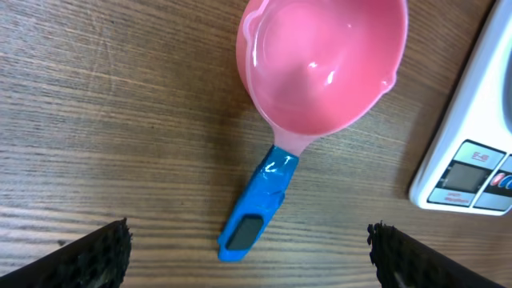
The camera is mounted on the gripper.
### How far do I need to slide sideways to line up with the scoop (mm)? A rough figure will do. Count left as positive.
-34

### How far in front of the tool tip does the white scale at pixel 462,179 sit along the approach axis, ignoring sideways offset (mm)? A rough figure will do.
102

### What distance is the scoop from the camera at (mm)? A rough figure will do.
134

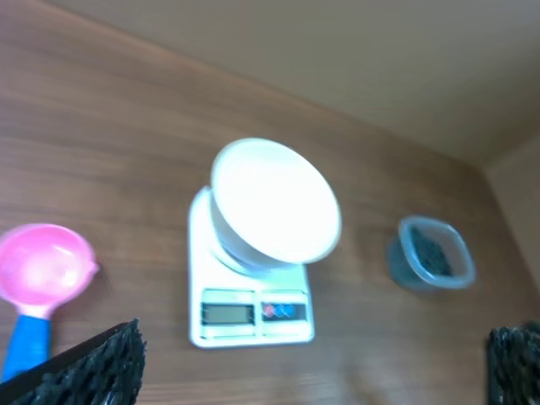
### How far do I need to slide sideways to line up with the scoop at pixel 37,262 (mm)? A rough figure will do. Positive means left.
+273

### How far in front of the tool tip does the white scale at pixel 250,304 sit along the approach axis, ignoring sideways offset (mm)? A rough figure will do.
280

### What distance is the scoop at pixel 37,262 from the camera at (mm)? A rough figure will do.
353

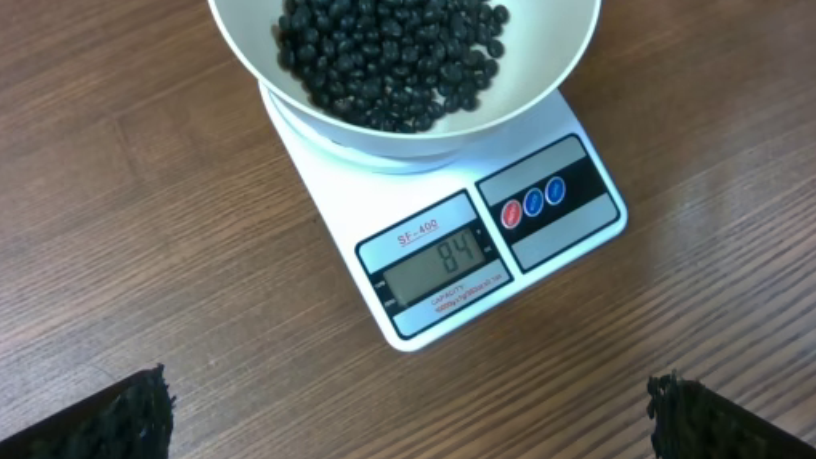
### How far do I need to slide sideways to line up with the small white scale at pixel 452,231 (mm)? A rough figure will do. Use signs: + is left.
-15

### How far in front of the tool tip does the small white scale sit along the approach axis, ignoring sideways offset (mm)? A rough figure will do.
173

